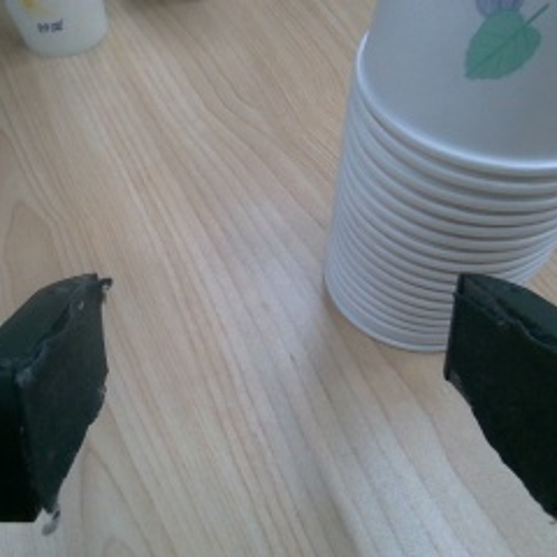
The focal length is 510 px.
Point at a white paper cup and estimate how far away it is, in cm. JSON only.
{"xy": [61, 26], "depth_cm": 29.6}
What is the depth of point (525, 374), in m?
0.07
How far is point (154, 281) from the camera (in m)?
0.21
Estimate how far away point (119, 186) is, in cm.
24.5
